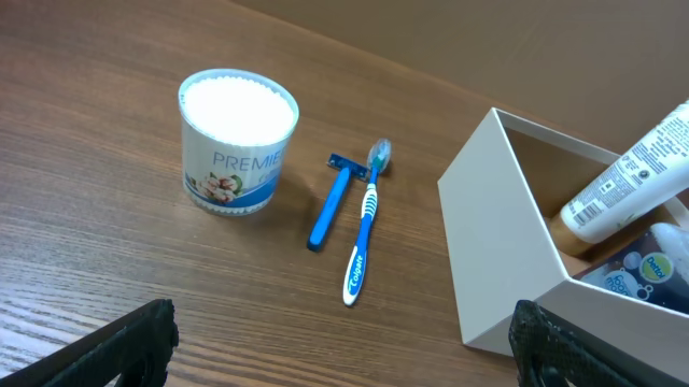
> Compute the distance between the fingertips and the container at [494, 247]. (Unit: centimetres)
19.9 centimeters
> Find the left/right offset of the tube relative to the tips of the gripper. (Unit: centimetres)
right by 26.2 centimeters
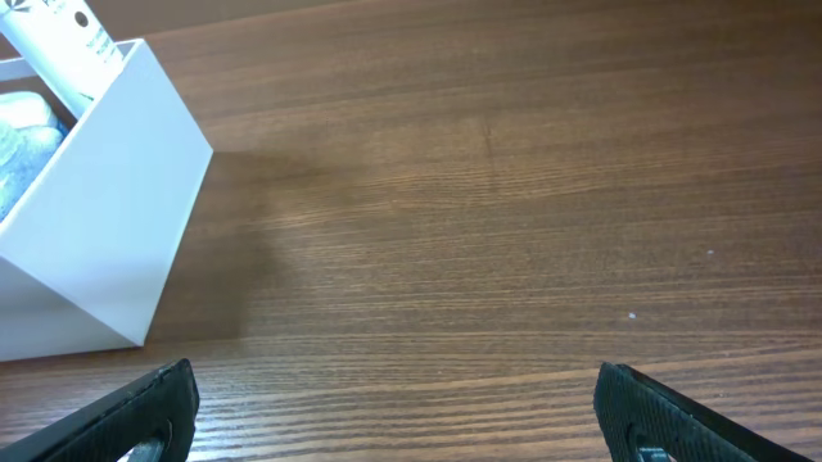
> Compute the distance between the fingertips and the container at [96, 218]. (Unit: centimetres)
22.1 centimeters
